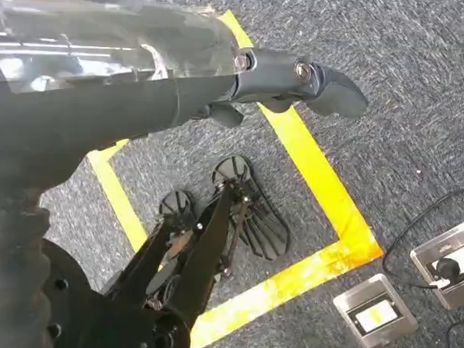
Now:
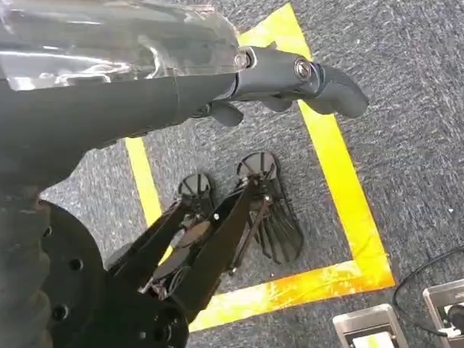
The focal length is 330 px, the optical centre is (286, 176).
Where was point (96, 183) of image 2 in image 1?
[76, 224]
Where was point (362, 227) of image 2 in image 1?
[342, 206]
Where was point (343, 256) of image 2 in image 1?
[329, 238]
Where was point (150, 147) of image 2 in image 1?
[124, 176]
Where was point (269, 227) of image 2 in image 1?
[254, 227]
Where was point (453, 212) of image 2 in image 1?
[421, 173]
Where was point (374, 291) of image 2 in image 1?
[366, 264]
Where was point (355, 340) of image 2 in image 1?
[358, 316]
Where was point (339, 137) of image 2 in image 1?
[302, 126]
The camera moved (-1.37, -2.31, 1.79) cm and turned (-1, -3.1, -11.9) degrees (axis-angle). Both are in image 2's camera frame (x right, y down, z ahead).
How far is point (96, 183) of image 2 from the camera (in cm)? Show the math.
In image 1: (76, 224)
Lens distortion: small
Corrected for the turn = (76, 224) rotated by (1, 3.1, 11.9) degrees = (96, 176)
Shift in y = 176 − 183 = -7 px, too small to triangulate
Depth by eye ≈ 95.5 cm
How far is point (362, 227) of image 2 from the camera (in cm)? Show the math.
In image 1: (342, 206)
Lens distortion: small
Corrected for the turn = (342, 206) rotated by (1, 3.1, 11.9) degrees = (353, 213)
Shift in y = 213 − 227 = -14 px
Pixels from centre = 213 − 176 = 37 px
Depth = (focal length × move down − pixels from centre × move ahead) ÷ shift = (330 × (-2.31) − 37 × 1.79) ÷ (-14) = (-762.3 − 66.23) ÷ (-14) = -828.53 ÷ (-14) = 59.2 cm
